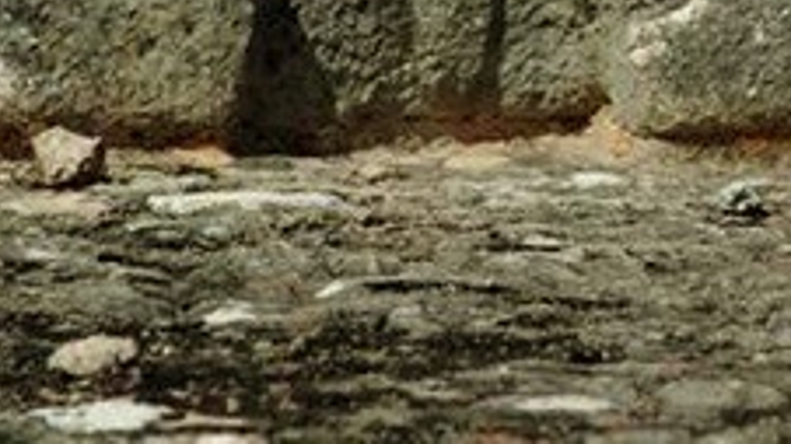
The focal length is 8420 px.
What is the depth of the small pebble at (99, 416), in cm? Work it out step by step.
Opposite edges: (29, 415), (169, 415)
Actual span ≈ 16.4 cm
Span in pixels = 169 - 29 = 140 px
Distance from the camera = focal length × actual span / span in pixels = 8420 × 16.4 / 140 = 986.3 cm
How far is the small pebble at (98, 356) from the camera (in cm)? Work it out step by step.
Opposite edges: (47, 367), (139, 347)
Actual span ≈ 11.6 cm
Span in pixels = √((139 - 47)² + (367 - 347)²) = 94 px
Distance from the camera = focal length × actual span / span in pixels = 8420 × 11.6 / 94 = 1039.1 cm
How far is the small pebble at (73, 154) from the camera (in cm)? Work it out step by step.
Opposite edges: (30, 157), (108, 157)
Actual span ≈ 12.1 cm
Span in pixels = 108 - 30 = 78 px
Distance from the camera = focal length × actual span / span in pixels = 8420 × 12.1 / 78 = 1306.2 cm
